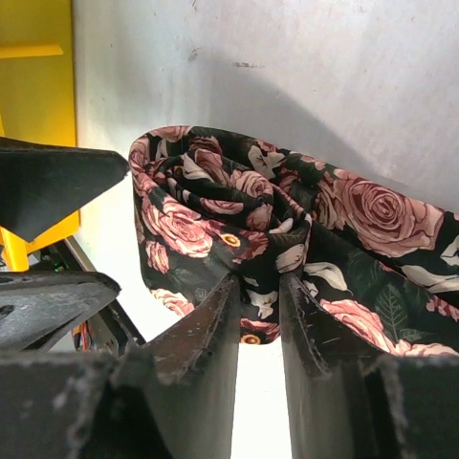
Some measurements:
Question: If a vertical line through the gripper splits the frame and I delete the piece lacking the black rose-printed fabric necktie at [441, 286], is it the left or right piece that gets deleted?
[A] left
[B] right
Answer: A

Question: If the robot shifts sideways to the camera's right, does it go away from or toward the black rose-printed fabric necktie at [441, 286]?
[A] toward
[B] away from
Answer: A

